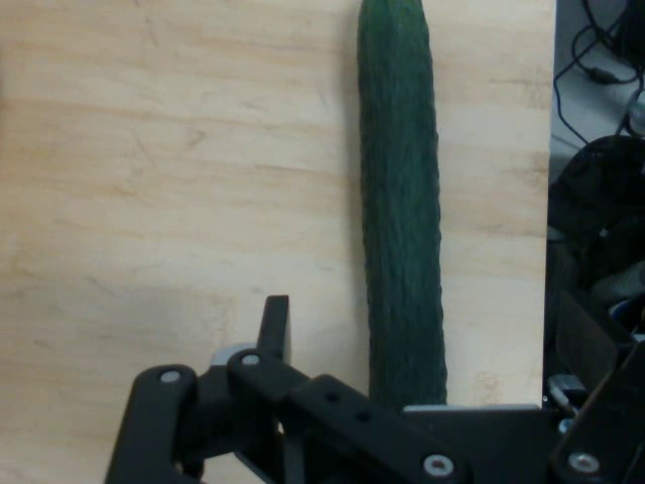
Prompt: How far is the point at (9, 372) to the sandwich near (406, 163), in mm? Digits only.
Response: No sandwich in view

